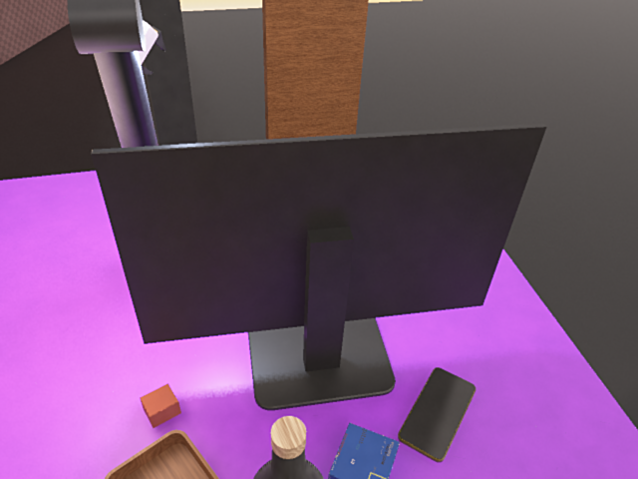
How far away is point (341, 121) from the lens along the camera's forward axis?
9.113 feet

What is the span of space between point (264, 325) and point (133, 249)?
0.231 m

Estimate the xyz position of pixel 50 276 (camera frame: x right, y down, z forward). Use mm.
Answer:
(-491, 68, 996)

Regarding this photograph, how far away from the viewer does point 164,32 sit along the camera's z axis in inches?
82.48

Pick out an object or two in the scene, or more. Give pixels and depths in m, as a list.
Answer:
- monitor [295, 241]: 0.704 m
- phone [437, 414]: 0.807 m
- block [160, 405]: 0.773 m

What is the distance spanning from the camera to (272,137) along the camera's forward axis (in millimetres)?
2738

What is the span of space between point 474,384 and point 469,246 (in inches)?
9.18

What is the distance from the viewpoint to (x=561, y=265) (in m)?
2.459

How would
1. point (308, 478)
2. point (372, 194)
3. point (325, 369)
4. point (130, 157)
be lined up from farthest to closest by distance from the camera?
point (325, 369), point (372, 194), point (130, 157), point (308, 478)

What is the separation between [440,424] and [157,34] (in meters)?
0.940

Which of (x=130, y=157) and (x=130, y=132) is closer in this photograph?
(x=130, y=157)

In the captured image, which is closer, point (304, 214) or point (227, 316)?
point (304, 214)

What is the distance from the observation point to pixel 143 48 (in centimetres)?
61.1

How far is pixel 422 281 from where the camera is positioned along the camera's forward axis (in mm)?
800

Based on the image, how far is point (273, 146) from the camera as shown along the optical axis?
1.980ft

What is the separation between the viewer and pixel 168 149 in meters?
0.583

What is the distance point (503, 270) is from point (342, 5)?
174.1cm

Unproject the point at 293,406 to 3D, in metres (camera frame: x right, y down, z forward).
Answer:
(-0.038, 0.248, 0.811)
